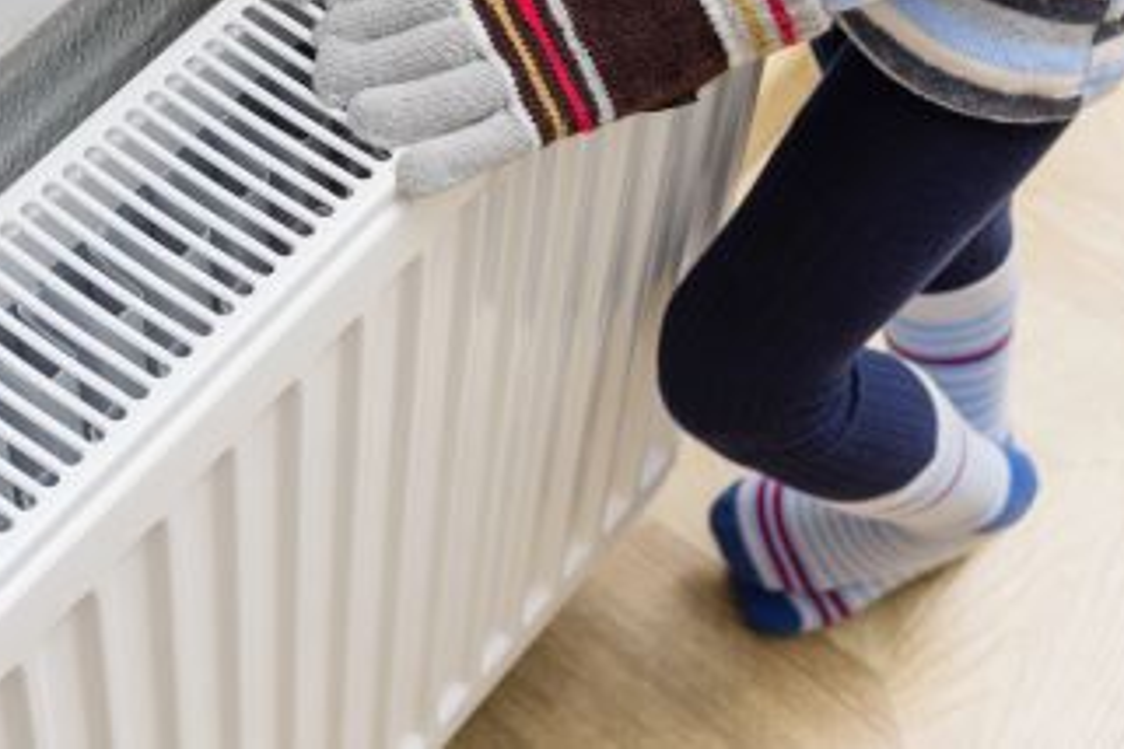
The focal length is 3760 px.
depth at the spot at pixel x=880, y=89 (m): 1.47
far object the striped sock at x=866, y=537 vs the knitted glove at x=562, y=33: striped sock
true distance the striped sock at x=866, y=537 to the knitted glove at x=562, y=33 (m): 0.60
depth at the spot at pixel x=320, y=260 (m): 1.27
camera-to-spot at pixel x=733, y=337 distance (m): 1.55
distance from the spot at pixel x=733, y=337 to the spot at pixel x=702, y=561 (m): 0.41
